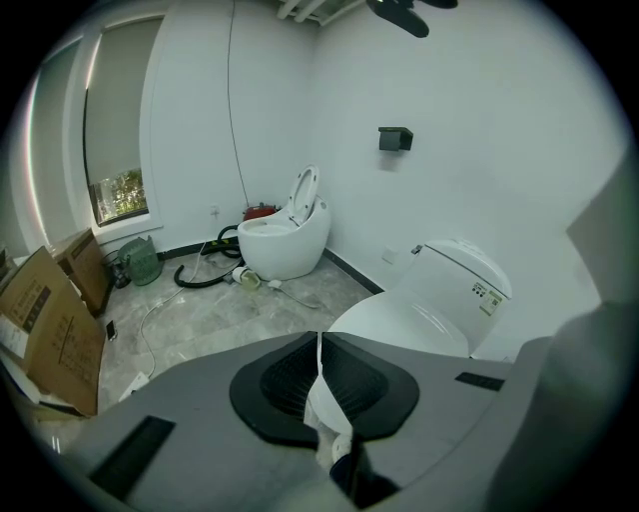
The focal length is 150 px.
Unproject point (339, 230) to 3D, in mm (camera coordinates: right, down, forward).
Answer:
(185, -225, 1367)

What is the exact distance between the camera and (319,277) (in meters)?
1.291

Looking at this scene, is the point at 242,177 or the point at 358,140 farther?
the point at 242,177

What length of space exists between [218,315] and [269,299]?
35.4cm

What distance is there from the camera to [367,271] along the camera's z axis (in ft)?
3.955

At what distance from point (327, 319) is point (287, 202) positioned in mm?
1414

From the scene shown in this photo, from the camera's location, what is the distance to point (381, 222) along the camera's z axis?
3.295ft

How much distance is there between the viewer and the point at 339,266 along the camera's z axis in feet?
4.765

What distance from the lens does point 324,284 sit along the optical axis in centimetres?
122.2

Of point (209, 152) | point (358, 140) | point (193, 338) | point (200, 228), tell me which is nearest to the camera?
point (193, 338)

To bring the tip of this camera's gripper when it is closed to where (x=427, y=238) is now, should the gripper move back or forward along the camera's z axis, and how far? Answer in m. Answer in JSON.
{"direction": "forward", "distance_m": 0.667}

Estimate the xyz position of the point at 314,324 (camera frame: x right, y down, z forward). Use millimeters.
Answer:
(-36, 429, 879)

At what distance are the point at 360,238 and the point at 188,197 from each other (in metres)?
1.659

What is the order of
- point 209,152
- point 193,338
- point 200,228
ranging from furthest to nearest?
1. point 200,228
2. point 209,152
3. point 193,338

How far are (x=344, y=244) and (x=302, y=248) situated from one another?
1.539ft

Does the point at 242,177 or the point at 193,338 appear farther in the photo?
the point at 242,177

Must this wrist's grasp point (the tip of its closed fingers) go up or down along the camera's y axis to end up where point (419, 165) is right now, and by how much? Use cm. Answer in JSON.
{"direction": "up", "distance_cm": 56.9}

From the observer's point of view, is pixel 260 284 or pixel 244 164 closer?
pixel 260 284

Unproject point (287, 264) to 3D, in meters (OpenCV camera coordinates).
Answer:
(-0.237, 0.069, 1.074)

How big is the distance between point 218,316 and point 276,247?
0.586 m

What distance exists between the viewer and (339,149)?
1121 millimetres

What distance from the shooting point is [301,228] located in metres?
0.975

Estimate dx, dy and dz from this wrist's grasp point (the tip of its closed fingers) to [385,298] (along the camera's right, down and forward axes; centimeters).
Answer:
(23.2, 10.5, 40.1)

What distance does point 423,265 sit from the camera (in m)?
0.529

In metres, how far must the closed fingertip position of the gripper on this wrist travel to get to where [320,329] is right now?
0.840

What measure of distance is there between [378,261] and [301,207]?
71.4 cm

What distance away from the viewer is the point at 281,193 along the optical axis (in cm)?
166.2
